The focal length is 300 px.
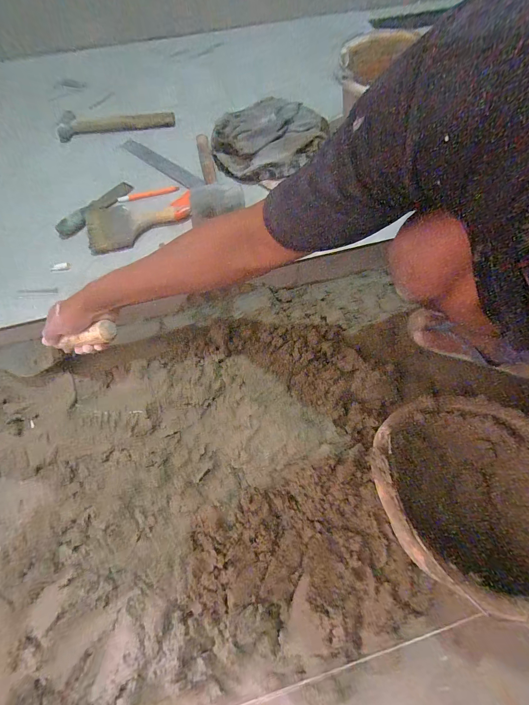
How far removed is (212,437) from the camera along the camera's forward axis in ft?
1.683

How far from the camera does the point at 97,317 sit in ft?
1.433

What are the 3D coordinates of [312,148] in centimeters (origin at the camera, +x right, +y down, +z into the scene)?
(10.6, -44.3, 65.7)

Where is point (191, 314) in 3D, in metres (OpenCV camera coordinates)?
(-0.148, -0.078, 0.616)

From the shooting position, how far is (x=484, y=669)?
0.436 meters

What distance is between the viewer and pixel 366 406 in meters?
0.540

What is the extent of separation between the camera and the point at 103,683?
15.65 inches

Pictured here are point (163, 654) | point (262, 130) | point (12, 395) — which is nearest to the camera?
point (163, 654)

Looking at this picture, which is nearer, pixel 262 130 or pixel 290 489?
pixel 290 489

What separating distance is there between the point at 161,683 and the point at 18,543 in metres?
0.286

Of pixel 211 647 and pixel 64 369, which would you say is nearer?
pixel 211 647

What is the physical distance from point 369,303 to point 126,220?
0.527m

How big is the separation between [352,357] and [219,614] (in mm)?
449

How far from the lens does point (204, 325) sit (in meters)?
0.606

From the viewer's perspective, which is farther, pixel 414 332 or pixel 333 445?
pixel 414 332

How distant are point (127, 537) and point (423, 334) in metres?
0.620

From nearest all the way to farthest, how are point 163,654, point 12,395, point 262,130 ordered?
point 163,654 < point 12,395 < point 262,130

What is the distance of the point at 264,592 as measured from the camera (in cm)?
43.2

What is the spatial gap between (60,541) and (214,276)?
0.457m

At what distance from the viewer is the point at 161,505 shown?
1.552 feet

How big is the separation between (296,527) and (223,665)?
19.1cm

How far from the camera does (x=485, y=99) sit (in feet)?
1.382

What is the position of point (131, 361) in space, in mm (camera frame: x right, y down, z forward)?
(-249, 17, 570)
